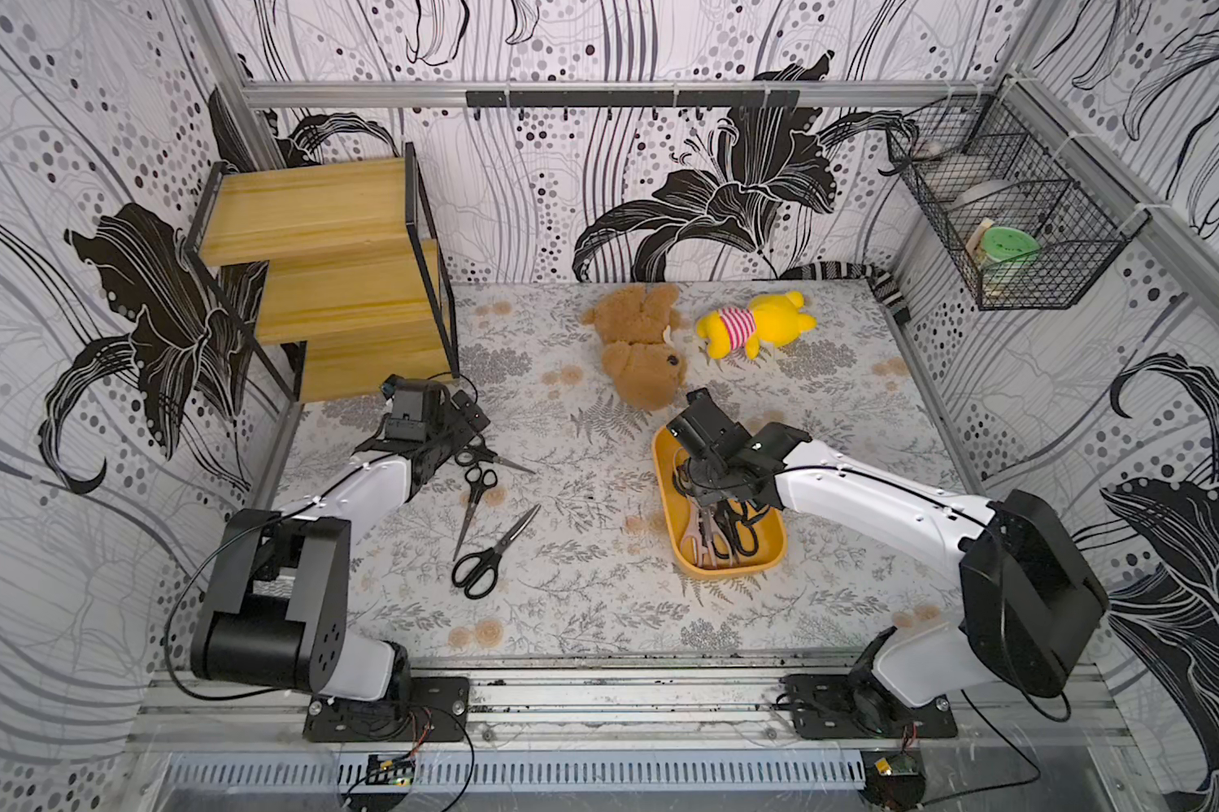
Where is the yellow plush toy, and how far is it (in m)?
(721, 332), 1.073 m
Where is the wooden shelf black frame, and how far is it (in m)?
(354, 300), 0.988 m
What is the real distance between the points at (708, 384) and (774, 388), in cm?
11.8
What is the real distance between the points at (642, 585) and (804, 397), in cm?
44.9
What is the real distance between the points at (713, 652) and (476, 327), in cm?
69.5
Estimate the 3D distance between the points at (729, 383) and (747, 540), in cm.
29.3
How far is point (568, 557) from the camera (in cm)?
88.2
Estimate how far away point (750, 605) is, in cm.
83.7
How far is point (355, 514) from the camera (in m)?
0.542
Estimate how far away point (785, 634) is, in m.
0.809
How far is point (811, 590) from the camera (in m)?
0.847
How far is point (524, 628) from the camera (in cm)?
81.9
